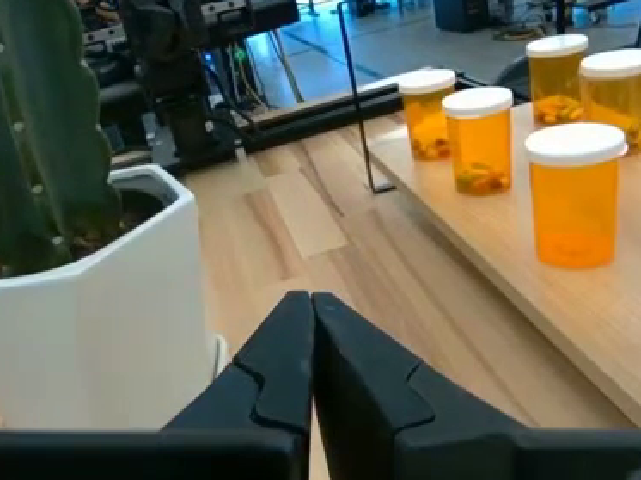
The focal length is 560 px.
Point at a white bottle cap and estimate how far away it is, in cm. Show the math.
Position in the image: (478, 102)
Opposite edges: (443, 111), (510, 94)
Size in pixels = sqrt((510 - 443)**2 + (111 - 94)**2) = 69 px
Physical size ~ 4.7 cm
Depth = focal length * physical size / size in pixels = 560 * 4.7 / 69 = 38.1 cm
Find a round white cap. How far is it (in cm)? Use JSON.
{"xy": [619, 64], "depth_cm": 37.0}
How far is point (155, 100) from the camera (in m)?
0.69
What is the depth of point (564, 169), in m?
0.28
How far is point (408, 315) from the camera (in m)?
0.36
